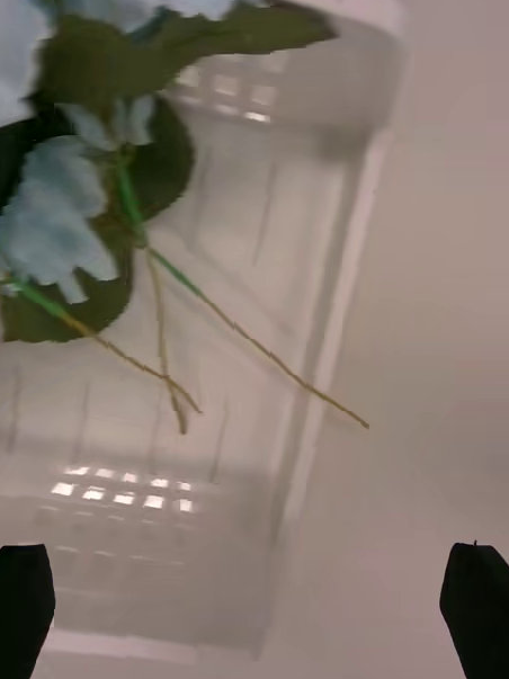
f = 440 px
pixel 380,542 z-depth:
0.389 meters
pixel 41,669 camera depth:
0.375 meters
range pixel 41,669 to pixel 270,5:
0.510 meters
